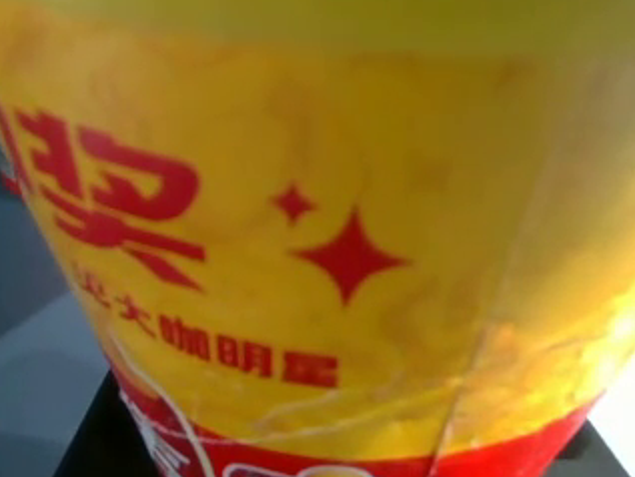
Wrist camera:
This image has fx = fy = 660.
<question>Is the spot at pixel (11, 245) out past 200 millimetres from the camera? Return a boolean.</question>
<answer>true</answer>
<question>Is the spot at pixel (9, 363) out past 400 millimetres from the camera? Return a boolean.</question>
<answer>false</answer>
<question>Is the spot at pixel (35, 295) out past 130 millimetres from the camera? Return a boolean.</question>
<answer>true</answer>
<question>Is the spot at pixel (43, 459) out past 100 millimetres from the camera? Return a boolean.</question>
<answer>true</answer>
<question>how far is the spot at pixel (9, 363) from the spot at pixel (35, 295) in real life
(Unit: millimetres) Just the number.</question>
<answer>42</answer>
